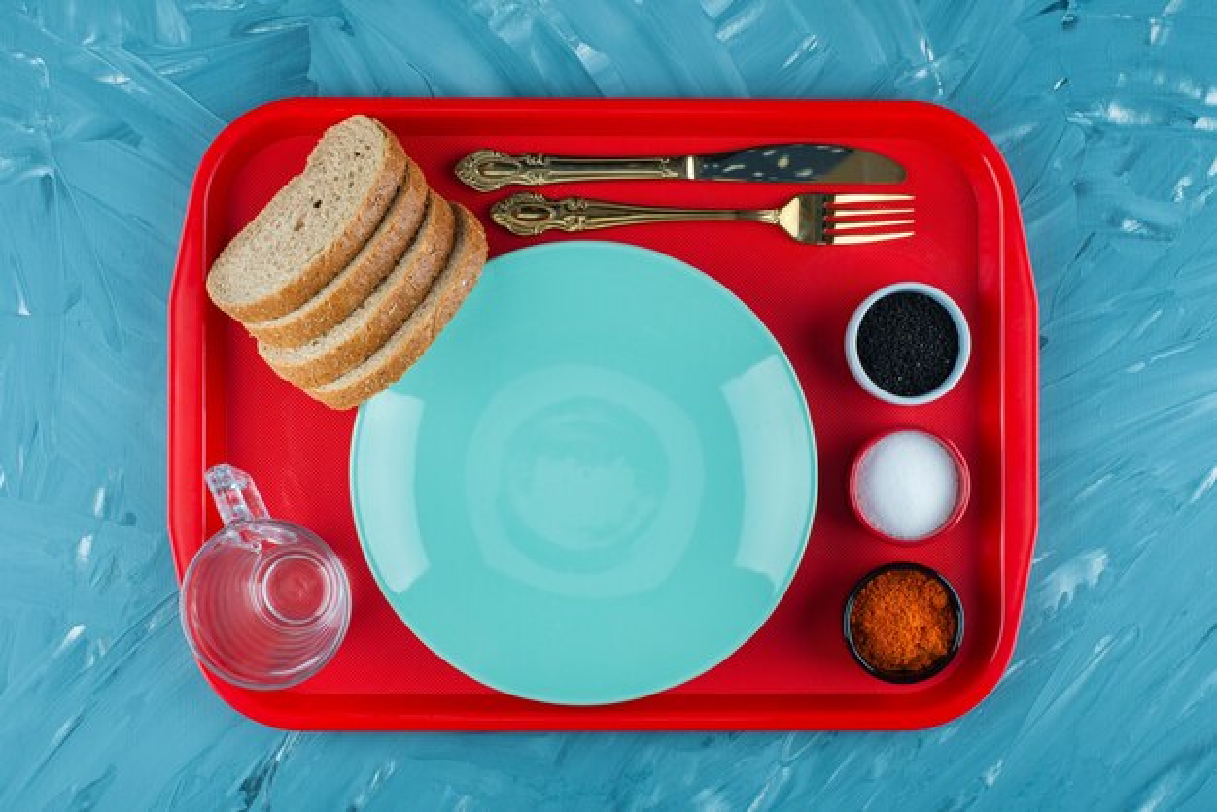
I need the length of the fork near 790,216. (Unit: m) 0.203
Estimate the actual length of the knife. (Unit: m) 0.213
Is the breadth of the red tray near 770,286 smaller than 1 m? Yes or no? yes
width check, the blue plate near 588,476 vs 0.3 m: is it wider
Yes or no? no
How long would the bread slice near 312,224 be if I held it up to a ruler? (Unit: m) 0.109
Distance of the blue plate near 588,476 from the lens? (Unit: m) 0.778
